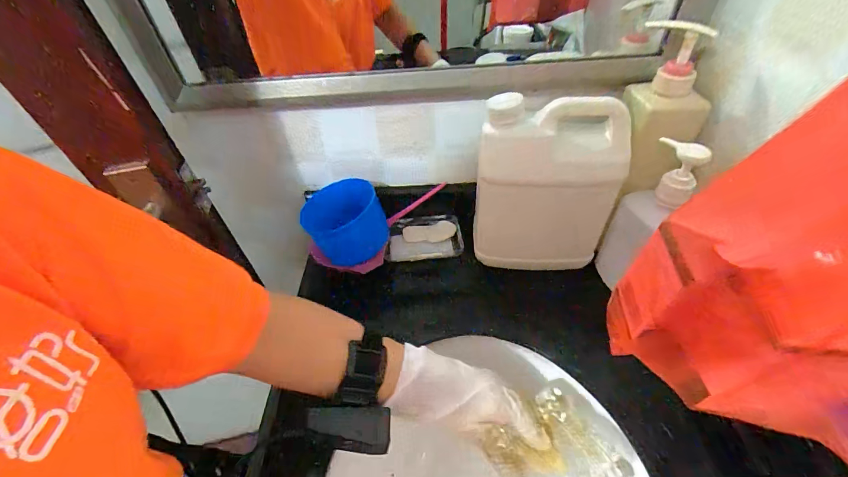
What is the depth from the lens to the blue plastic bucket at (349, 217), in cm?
50.7
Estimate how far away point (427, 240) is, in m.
0.53
